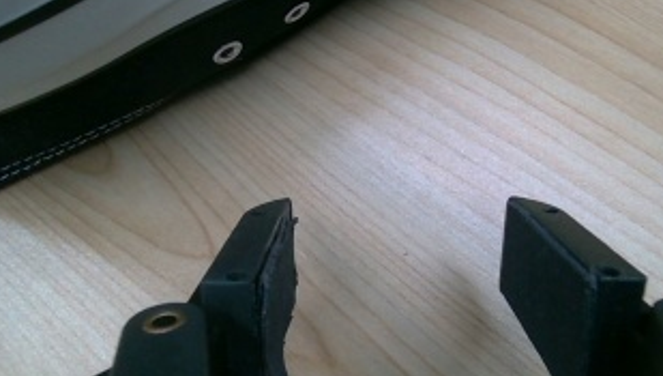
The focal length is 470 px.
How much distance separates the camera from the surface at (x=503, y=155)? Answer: 13.0cm or so.
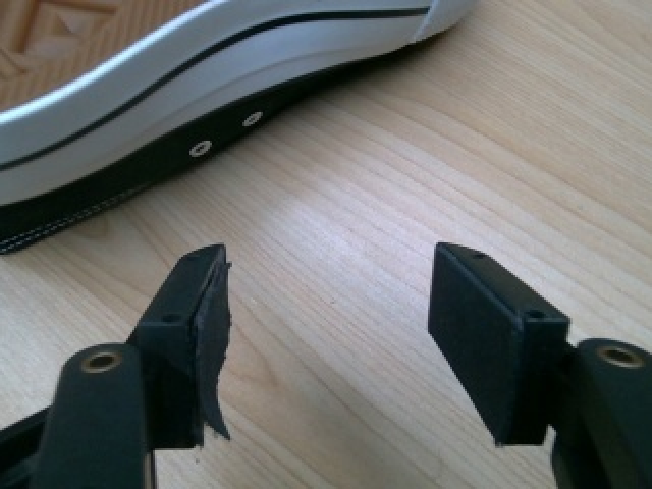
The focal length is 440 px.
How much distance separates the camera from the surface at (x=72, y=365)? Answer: 6.1cm or so.
